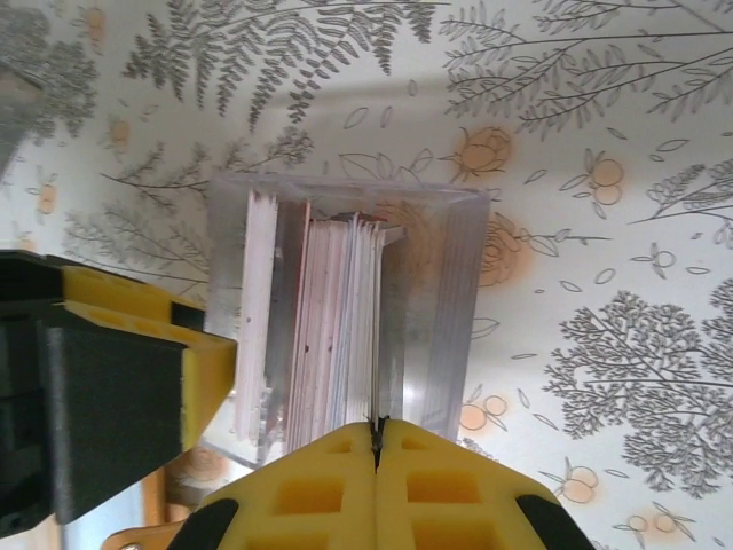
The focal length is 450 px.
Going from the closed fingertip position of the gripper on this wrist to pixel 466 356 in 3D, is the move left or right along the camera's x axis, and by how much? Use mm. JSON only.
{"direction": "right", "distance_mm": 38}

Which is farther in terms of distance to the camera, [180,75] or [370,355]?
[180,75]

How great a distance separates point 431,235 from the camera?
0.592 feet

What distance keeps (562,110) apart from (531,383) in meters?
0.10

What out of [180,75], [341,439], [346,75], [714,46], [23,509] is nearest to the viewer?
[341,439]

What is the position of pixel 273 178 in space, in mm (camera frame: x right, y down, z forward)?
(-44, -44, 203)

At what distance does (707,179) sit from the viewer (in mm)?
152

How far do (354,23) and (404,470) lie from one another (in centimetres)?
18.0

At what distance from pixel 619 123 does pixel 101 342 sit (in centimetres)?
18.3

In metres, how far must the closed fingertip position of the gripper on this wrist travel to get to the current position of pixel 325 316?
0.04

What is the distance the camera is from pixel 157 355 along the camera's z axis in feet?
0.43

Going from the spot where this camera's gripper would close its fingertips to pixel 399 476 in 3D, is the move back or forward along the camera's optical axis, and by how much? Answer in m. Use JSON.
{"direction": "back", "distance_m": 0.025}

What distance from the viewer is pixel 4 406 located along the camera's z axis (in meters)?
0.12

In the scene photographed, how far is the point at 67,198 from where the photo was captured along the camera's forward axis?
0.799ft

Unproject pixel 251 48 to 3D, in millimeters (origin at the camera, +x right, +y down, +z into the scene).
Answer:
(-54, -103, 202)

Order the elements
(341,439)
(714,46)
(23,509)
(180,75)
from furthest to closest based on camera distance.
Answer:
1. (180,75)
2. (714,46)
3. (23,509)
4. (341,439)

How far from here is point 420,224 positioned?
0.594 feet

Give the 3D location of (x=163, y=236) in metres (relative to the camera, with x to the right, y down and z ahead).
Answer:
(-0.104, -0.019, 0.225)

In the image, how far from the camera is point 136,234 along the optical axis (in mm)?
230

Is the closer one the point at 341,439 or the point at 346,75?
the point at 341,439

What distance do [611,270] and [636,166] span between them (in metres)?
0.04

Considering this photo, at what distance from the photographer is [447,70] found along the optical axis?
0.18 meters

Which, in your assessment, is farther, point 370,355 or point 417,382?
point 417,382

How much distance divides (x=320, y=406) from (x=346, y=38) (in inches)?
5.91

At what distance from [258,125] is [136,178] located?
0.07m

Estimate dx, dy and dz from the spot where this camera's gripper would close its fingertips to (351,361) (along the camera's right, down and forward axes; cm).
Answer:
(-0.6, -1.1, 3.2)

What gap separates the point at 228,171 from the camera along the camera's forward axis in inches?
8.28
